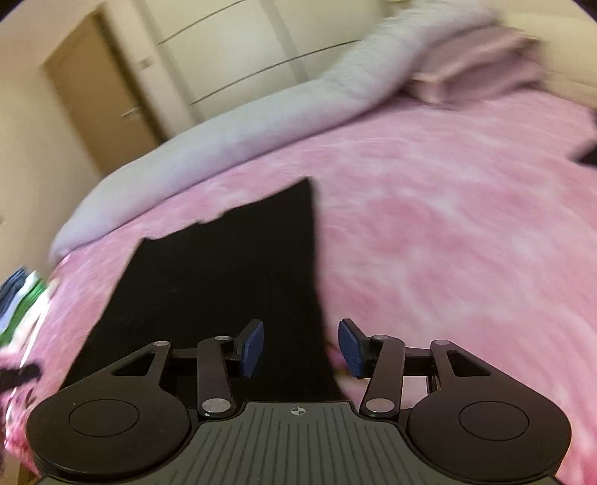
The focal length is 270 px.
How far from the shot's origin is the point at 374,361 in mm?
92

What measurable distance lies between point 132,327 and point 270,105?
70.1 centimetres

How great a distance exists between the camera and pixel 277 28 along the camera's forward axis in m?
1.53

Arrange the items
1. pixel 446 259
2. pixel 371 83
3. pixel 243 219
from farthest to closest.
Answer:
pixel 371 83 > pixel 243 219 > pixel 446 259

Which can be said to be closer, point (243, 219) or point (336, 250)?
point (336, 250)

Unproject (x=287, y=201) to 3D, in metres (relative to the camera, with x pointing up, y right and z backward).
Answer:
(0.093, -0.015, -0.446)

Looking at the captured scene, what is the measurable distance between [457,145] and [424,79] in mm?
294

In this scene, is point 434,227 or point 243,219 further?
point 243,219

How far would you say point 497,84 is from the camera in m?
0.50

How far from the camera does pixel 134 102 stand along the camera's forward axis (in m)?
1.68

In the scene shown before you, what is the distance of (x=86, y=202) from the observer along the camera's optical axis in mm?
933

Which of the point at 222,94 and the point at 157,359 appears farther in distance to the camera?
the point at 222,94

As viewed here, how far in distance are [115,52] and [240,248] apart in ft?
7.95

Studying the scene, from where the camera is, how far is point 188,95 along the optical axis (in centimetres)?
180.6

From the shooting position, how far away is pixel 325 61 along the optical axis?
67.49 inches

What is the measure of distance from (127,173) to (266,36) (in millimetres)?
1521

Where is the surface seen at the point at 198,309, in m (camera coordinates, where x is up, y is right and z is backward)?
(-0.059, -0.115, -0.311)

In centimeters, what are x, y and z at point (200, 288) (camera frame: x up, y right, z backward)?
(-3.8, -12.5, -34.5)

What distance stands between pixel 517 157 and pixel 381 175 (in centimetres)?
24.2

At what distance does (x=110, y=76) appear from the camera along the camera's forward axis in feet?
4.92

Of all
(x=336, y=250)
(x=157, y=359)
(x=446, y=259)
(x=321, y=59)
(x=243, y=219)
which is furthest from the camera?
(x=321, y=59)

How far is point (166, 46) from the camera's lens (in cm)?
151.2

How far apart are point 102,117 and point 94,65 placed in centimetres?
49.8
